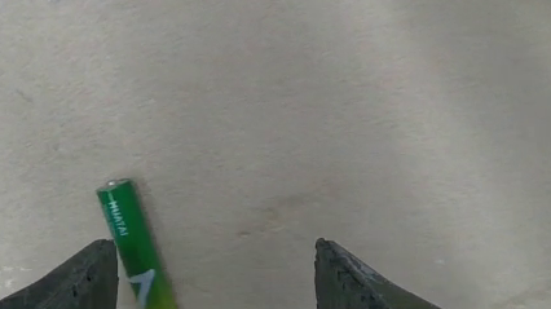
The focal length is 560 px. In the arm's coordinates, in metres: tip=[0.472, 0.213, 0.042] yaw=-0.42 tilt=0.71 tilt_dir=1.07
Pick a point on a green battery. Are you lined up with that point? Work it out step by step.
Green battery: pixel (119, 202)
Spot straight below the gripper: (212, 234)
Offset right in the picture: about -0.026 m
Offset up in the picture: about 0.010 m
Picture right, in the arm's axes = (cos(yaw), sin(yaw)) = (cos(-0.42), sin(-0.42)) = (0.913, -0.408)
Picture up, in the arm's axes = (-sin(yaw), cos(yaw)) = (0.408, 0.913)
Move = offset right * picture right + offset up * picture up = -0.026 * (0.913, -0.408) + 0.010 * (0.408, 0.913) = (-0.020, 0.020) m
New position = tip + move = (0.472, 0.213) + (-0.020, 0.020) = (0.452, 0.233) m
Distance to move = sqrt((-0.020)^2 + 0.020^2) = 0.028 m
Lined up (within 0.02 m)? 0.028 >= 0.02, so no
